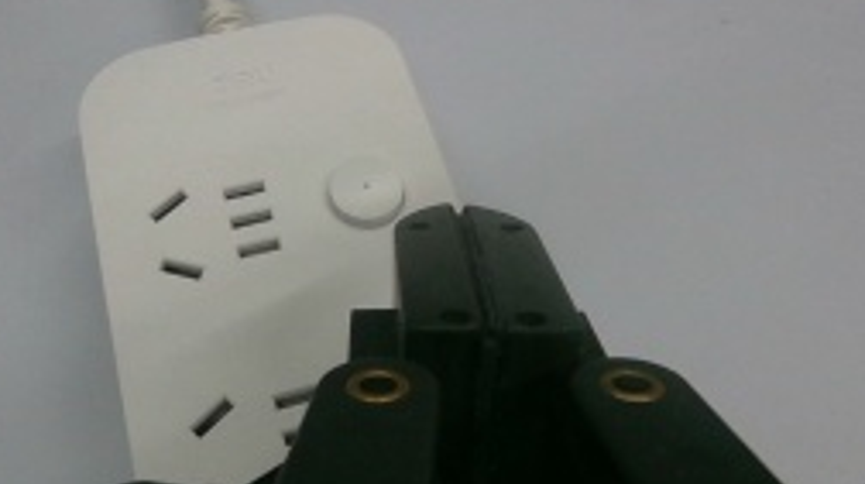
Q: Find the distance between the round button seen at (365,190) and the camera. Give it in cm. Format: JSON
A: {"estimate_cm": 13.9}
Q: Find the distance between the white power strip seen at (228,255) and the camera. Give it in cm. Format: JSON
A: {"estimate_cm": 13.5}
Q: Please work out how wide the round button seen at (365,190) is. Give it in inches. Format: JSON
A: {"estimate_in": 0.6}
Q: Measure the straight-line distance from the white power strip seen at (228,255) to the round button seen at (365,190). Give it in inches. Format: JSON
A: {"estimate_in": 1.1}
